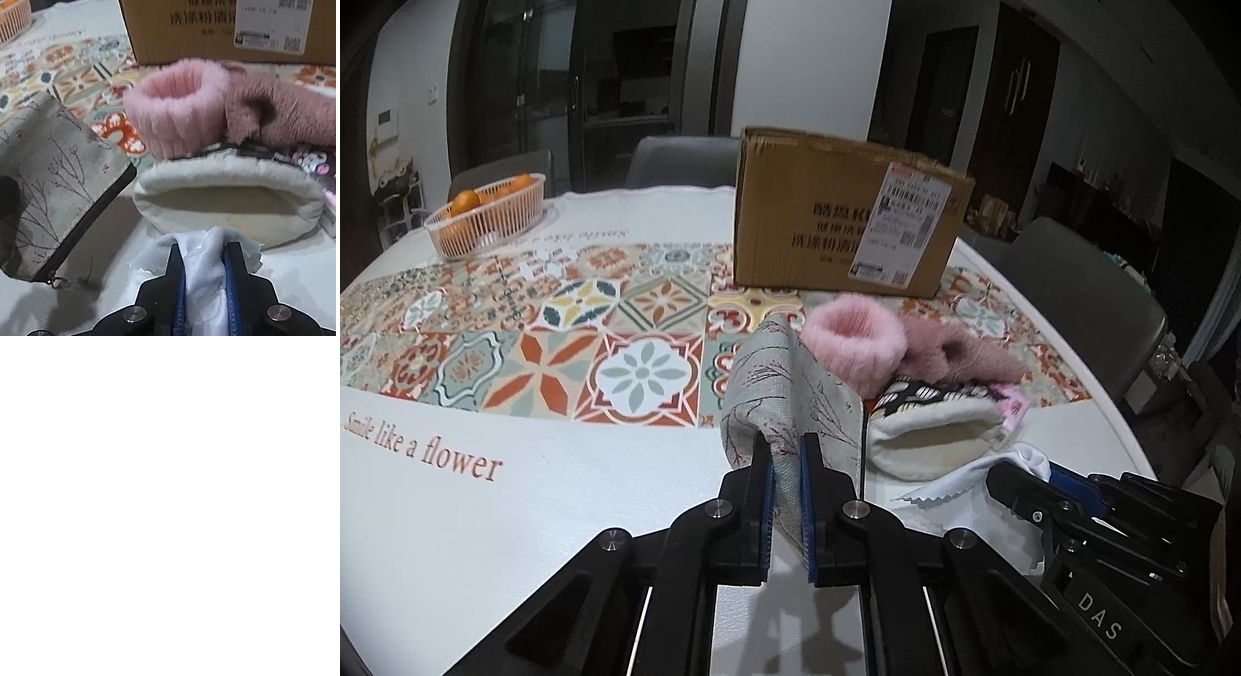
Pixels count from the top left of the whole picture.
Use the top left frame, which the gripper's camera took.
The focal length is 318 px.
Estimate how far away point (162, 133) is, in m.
0.21
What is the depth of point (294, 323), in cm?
7.0
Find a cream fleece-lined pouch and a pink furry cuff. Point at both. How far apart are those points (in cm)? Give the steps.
Cream fleece-lined pouch: pixel (225, 200), depth ≈ 17.6 cm
Pink furry cuff: pixel (179, 108), depth ≈ 19.6 cm
Gap across the image ≈ 6.2 cm
Depth gap = 19.6 - 17.6 = 2.0 cm
Straight-line distance = sqrt(gap across the image^2 + depth gap^2) = sqrt(6.2^2 + 2.0^2) = 6.5 cm
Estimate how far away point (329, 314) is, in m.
0.14
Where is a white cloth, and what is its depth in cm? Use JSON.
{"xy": [207, 288], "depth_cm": 11.1}
